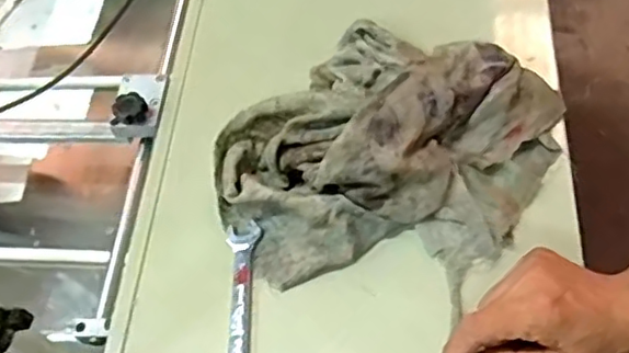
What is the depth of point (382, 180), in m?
0.475
